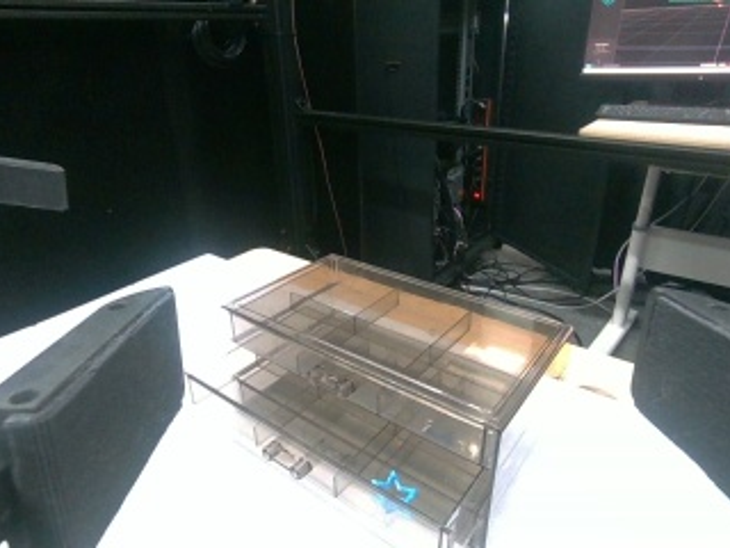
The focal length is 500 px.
How far is the spot at pixel (544, 208) from the box at (382, 375)?
About 1.88 m apart.

How far does the spot at pixel (122, 92) lie from the point of view of this shot?
The spot at pixel (122, 92) sits about 1.17 m away.

Is the box at (382, 375) less than 0.17 m away from where the picture was taken?
no

Find the distance between the keyboard at (701, 115) and the camera.
Around 1.26 m.

